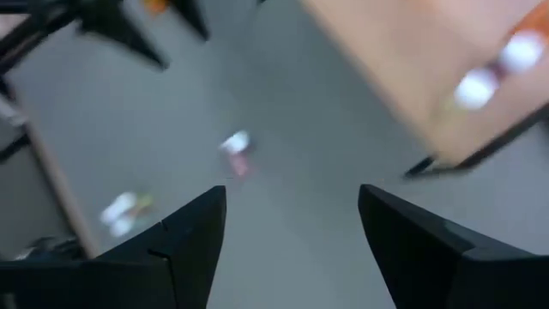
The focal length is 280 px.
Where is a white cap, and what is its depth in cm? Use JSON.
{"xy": [479, 85], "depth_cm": 22.7}
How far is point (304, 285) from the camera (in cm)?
42.6
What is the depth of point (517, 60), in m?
0.226
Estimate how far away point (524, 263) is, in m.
0.046
